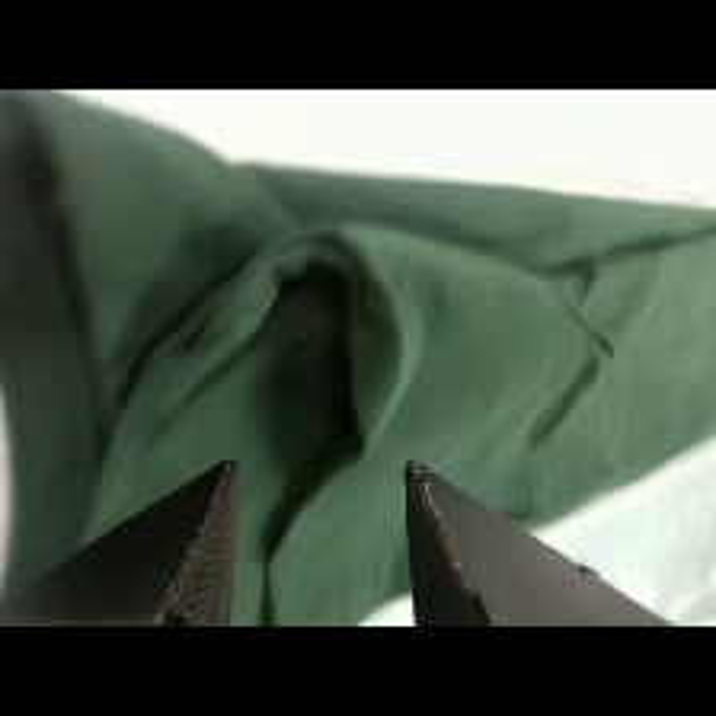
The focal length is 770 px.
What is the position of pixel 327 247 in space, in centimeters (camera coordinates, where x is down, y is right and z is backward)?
(-4.0, -0.2, -25.2)

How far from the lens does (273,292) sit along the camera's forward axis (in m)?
0.240

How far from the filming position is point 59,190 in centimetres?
19.5

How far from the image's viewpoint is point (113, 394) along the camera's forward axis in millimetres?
214

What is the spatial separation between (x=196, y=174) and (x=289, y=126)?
3.8cm

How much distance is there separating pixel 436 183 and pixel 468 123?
2.9cm

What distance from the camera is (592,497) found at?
1.390 feet

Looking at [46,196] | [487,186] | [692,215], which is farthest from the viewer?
[692,215]

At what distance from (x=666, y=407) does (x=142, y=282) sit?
34.6cm

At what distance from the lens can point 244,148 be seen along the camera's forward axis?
0.232 meters

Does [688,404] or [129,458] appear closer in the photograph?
[129,458]

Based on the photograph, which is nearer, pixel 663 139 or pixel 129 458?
pixel 129 458

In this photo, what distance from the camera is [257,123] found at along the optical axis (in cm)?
23.2

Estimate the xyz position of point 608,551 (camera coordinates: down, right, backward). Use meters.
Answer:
(0.105, 0.160, -0.446)

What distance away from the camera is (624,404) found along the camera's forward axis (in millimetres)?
417

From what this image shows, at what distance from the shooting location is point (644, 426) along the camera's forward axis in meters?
0.436

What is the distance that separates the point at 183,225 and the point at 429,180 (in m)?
0.109

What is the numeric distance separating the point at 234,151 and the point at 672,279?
0.294 meters

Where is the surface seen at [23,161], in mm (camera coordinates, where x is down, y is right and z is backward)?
(-52, -76, -189)

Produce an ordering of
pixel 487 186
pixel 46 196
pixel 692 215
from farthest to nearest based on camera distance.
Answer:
pixel 692 215, pixel 487 186, pixel 46 196

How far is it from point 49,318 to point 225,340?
52 millimetres

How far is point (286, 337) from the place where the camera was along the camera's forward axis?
0.252 metres

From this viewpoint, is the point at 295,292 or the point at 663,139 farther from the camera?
the point at 663,139
